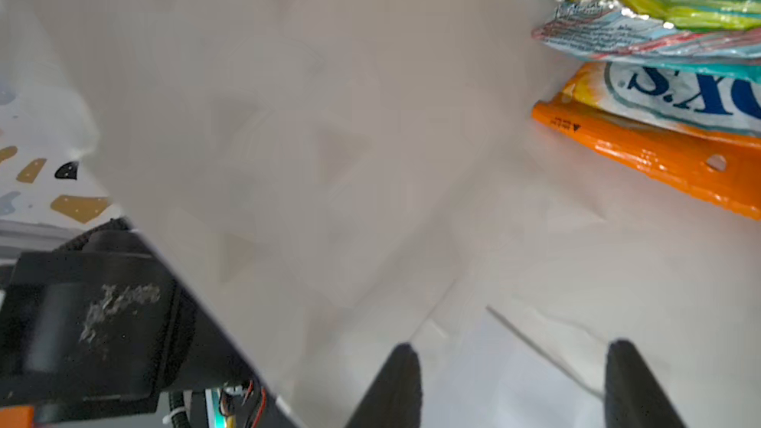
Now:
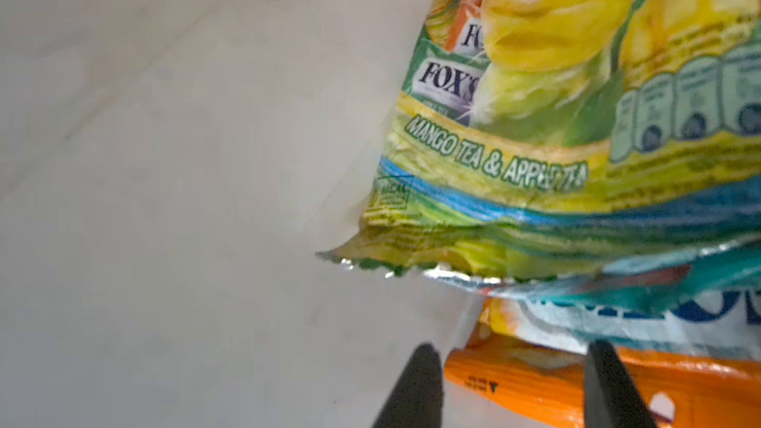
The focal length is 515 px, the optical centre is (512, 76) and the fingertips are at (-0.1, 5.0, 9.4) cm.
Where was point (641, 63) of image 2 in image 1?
out of view
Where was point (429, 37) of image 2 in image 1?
out of view
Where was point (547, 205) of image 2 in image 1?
out of view
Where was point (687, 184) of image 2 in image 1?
out of view
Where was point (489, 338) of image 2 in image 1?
[571, 103]
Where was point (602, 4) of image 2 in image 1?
out of view
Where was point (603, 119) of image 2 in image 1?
out of view
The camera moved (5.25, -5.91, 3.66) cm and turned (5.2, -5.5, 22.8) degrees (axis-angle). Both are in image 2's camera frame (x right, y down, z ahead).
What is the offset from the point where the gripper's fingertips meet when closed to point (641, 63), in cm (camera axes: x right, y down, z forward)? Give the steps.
In image 1: out of view, so can't triangulate
Depth by eye ≈ 9.3 cm
Right of the camera = (x − centre x) × depth / focal length = (641 − 512) × 9.3 / 515 = 2.3 cm
Down from the camera = (y − centre y) × depth / focal length = (63 − 76) × 9.3 / 515 = -0.2 cm
Offset = (right, down, depth) − fingertips = (2.3, -0.2, 9.3) − (-0.1, 5.0, 9.4) = (2.4, -5.2, -0.1) cm
If I closed now, would that point be between the fingertips? no
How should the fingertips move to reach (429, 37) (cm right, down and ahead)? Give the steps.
In image 1: out of view, so can't triangulate
Depth by eye ≈ 16.2 cm
Right of the camera = (x − centre x) × depth / focal length = (429 − 512) × 16.2 / 515 = -2.6 cm
Down from the camera = (y − centre y) × depth / focal length = (37 − 76) × 16.2 / 515 = -1.2 cm
Offset = (right, down, depth) − fingertips = (-2.6, -1.2, 16.2) − (-0.1, 5.0, 9.4) = (-2.5, -6.2, 6.8) cm
If I closed now, would that point be between the fingertips? no
